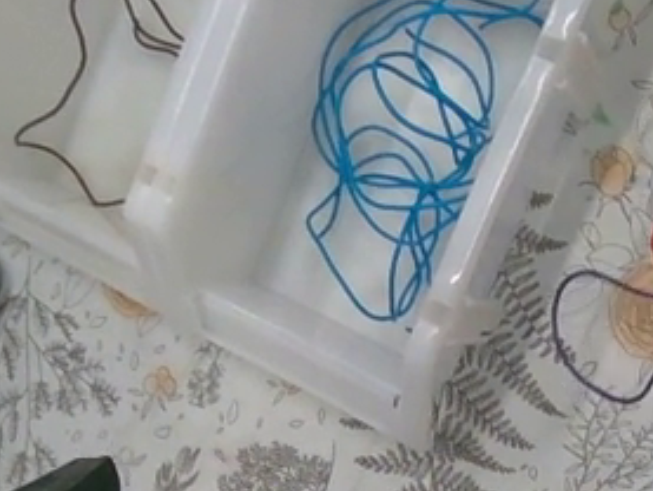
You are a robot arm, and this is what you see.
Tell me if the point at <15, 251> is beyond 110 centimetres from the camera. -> No.
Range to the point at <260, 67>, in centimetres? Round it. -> Estimated at 35 centimetres.
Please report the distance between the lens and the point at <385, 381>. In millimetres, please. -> Close to 338 millimetres.
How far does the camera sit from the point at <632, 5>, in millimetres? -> Its depth is about 359 millimetres.
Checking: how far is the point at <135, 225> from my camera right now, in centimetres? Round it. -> 35 centimetres, roughly.
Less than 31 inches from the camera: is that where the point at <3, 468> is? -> Yes.
